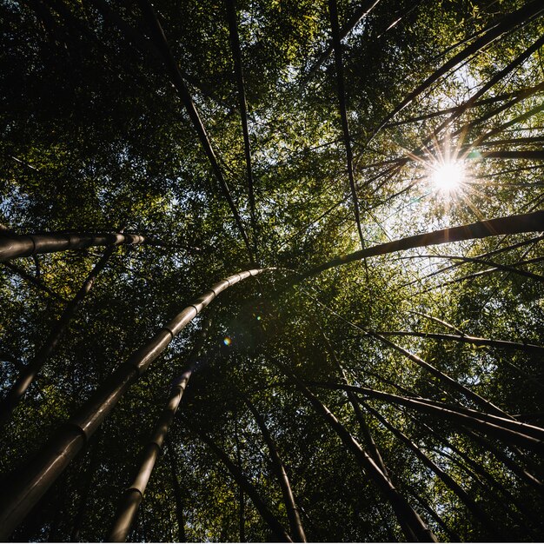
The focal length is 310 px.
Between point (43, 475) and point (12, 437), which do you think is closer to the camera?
point (43, 475)

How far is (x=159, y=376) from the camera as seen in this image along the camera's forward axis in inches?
193

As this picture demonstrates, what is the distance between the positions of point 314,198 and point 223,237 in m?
1.56

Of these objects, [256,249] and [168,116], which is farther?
[256,249]

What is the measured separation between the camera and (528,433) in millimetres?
1505

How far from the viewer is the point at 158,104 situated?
3.85m

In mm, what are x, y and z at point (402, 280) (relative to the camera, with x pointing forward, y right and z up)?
(4852, 2052, -130)

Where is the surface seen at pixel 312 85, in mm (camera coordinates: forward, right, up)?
(4418, 577, 2663)

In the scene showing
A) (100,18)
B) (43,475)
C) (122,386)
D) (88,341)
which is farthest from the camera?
(88,341)

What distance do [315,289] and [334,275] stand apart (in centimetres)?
43

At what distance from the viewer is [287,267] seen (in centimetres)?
478

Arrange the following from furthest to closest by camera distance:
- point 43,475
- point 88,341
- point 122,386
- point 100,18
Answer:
point 88,341 → point 100,18 → point 122,386 → point 43,475

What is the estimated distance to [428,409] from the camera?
176 cm

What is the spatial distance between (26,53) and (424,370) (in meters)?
6.85

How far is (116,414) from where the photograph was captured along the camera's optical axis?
452 cm

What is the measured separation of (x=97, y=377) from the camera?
464 cm

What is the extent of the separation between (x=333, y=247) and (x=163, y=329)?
3885 millimetres

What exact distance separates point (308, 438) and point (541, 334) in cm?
458

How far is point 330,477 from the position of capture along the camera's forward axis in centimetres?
455

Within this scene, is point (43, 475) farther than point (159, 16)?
No

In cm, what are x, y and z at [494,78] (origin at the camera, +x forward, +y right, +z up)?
(255, 184, 160)

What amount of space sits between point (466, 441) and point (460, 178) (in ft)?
14.3

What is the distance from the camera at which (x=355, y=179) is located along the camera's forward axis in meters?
4.95
